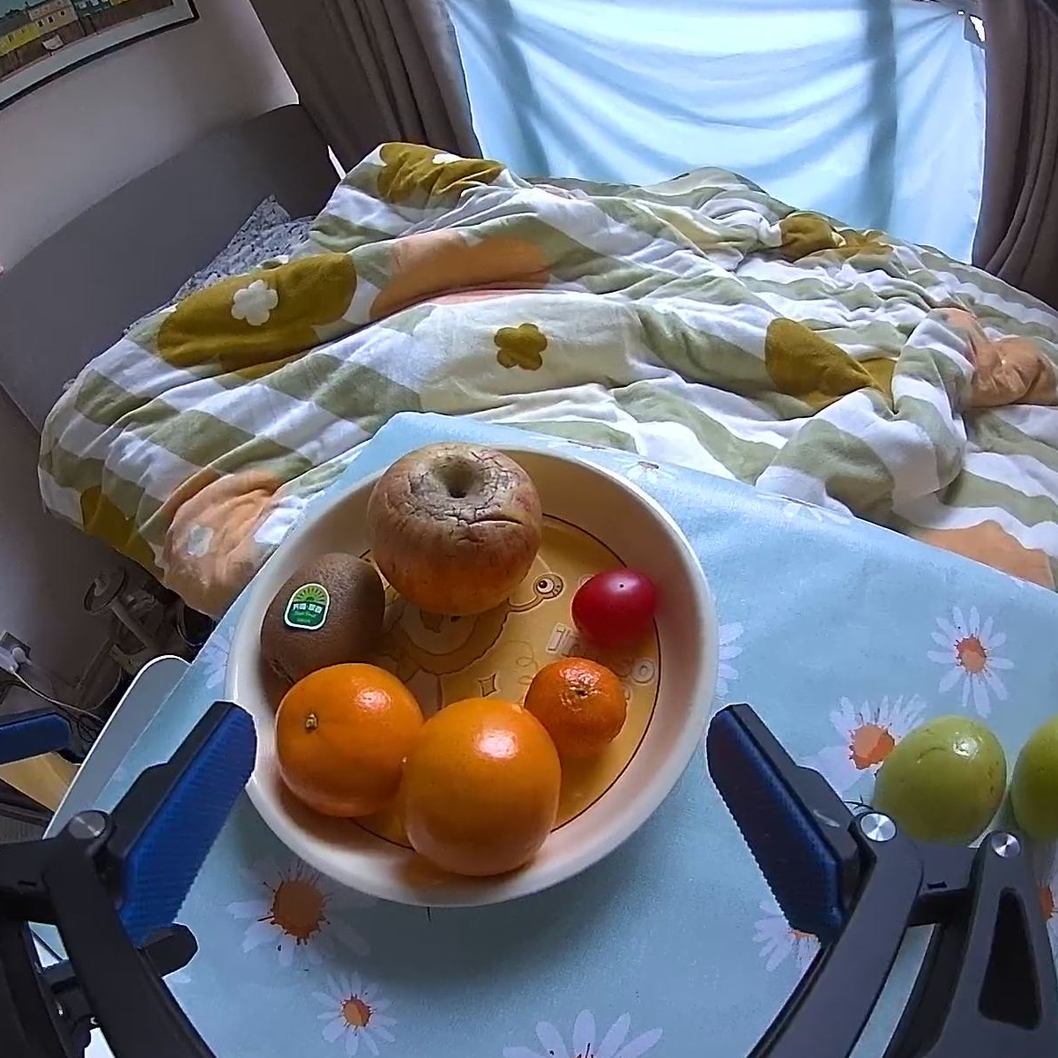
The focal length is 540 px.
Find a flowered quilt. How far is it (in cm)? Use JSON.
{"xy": [703, 323], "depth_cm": 56.5}
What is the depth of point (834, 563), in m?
0.21
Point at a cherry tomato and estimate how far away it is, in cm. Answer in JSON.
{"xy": [614, 609], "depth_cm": 19.9}
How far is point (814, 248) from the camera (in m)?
0.69
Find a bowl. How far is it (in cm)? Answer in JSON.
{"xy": [599, 522], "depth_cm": 23.8}
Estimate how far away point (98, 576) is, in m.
1.06
